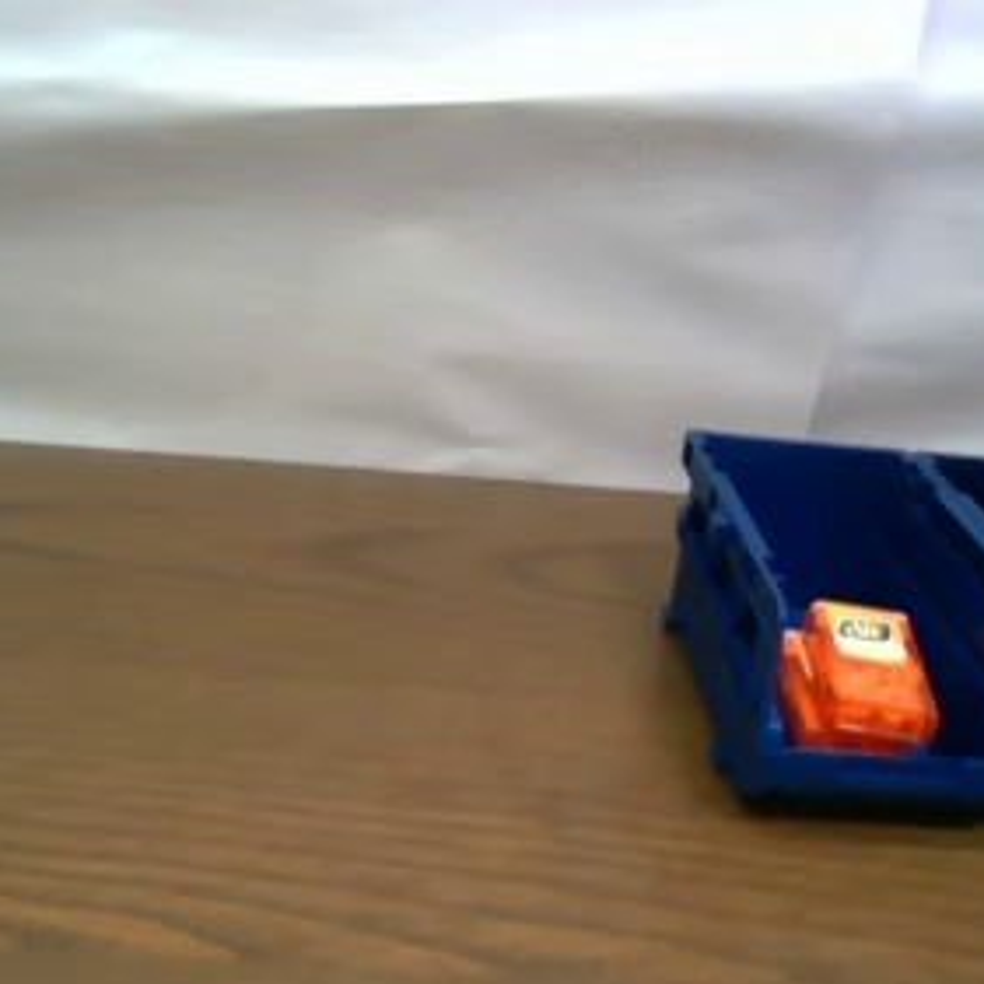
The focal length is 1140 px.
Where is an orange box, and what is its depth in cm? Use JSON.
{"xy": [870, 677], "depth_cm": 39.2}
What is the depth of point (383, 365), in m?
0.59
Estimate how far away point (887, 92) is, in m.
0.52
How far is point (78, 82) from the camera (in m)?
0.52
